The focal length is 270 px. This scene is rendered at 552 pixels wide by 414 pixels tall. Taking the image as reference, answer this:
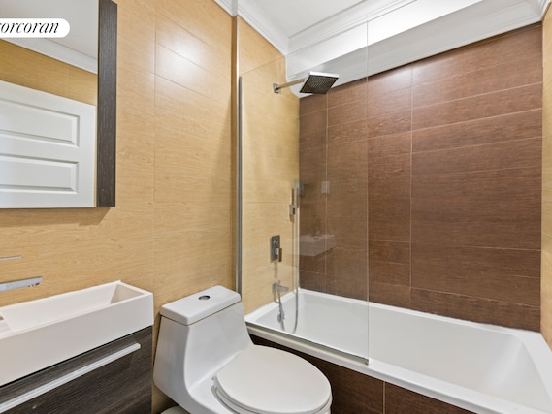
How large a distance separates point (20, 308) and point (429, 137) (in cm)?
228

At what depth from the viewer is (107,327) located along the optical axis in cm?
90

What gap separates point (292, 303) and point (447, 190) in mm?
1297

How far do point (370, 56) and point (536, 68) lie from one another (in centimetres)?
97

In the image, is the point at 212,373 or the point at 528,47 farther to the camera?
the point at 528,47

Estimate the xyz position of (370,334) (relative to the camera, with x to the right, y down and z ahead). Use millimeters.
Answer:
(662, 894, 1894)

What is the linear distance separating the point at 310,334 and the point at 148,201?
1157 mm

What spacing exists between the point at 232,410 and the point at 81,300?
73cm

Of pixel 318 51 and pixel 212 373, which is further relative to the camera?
pixel 318 51

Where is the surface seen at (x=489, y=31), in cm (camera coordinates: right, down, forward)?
(131, -108, 166)

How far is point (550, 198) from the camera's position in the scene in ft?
4.78

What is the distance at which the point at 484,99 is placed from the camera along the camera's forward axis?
66.8 inches

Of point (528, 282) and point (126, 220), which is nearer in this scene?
point (126, 220)

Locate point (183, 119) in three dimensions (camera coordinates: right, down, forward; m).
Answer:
(-0.49, -0.47, 1.43)

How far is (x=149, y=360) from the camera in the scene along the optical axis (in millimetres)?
1053

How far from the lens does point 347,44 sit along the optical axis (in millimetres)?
1698

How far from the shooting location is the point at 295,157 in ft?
6.11

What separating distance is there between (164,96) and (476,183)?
1918 mm

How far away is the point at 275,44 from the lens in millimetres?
2035

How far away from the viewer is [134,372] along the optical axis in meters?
0.99

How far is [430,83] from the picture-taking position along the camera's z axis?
1858 millimetres
